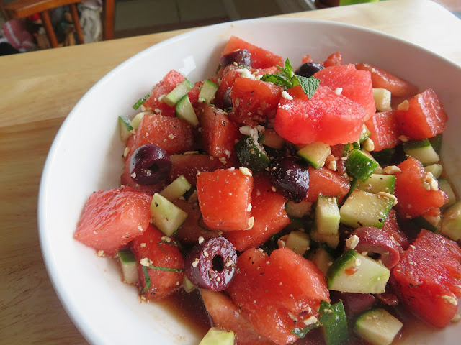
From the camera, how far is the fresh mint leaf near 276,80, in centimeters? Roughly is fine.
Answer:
25
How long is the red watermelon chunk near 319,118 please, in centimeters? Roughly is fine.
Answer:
4
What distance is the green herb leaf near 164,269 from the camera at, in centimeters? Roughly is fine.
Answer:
24
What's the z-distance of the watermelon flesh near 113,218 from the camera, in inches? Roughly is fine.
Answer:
9
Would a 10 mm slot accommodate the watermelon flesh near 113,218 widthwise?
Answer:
no
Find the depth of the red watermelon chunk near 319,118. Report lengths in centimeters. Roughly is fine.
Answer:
23
